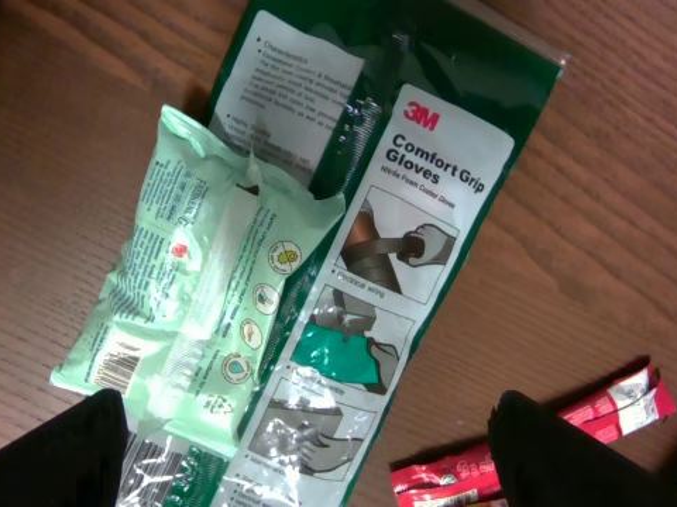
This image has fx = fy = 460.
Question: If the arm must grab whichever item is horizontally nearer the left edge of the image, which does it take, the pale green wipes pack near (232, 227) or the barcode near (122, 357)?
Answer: the barcode

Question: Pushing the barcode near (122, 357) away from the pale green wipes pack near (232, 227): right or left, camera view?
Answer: left

